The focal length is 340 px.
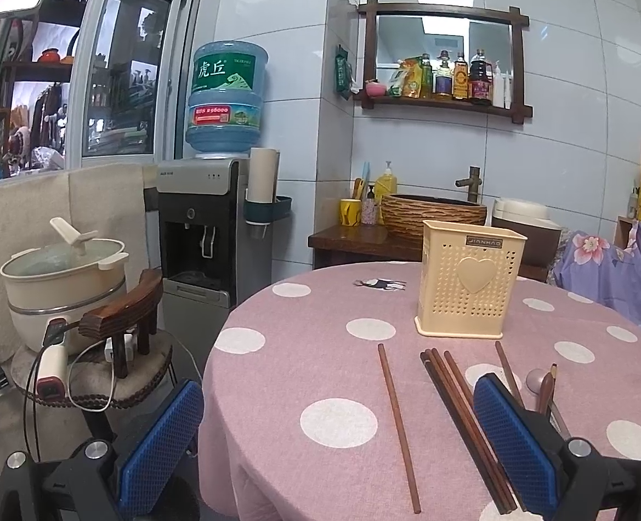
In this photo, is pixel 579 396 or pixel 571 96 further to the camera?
pixel 571 96

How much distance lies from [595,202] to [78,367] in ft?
6.06

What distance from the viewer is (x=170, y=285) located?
3.663 feet

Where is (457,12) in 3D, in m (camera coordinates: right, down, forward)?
(0.581, -1.118, 1.098)

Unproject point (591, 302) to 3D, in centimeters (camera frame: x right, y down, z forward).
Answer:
(62.7, 8.6, 58.8)

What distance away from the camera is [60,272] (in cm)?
44.3

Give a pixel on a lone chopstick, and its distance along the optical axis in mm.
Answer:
(399,428), 274 mm

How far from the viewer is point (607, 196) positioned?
3.572 ft

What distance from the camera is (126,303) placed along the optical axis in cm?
47.1

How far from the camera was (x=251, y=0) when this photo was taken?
1.06m

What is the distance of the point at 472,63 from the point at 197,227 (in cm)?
125.3

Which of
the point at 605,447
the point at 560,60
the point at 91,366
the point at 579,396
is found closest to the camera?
the point at 605,447

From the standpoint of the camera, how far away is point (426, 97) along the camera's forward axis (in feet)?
4.05

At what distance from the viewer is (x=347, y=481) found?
0.21 meters

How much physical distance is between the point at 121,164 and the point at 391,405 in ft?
3.47

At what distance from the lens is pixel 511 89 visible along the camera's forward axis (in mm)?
1134

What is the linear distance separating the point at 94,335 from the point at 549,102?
1.71 m

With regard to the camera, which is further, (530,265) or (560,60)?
(560,60)
